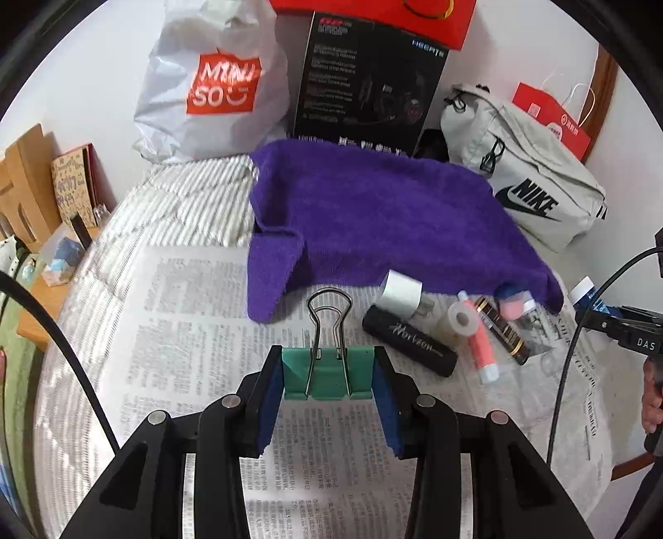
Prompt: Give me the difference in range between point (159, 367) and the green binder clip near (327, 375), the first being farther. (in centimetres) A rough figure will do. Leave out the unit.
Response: 3

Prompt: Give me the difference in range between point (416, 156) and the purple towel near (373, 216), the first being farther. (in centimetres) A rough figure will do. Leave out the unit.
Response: 17

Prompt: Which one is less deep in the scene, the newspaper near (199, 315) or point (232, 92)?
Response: newspaper near (199, 315)

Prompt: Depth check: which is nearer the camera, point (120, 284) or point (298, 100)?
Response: point (120, 284)

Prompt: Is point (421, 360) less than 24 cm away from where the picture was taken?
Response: Yes

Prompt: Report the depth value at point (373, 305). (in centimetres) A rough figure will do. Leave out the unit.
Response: 19

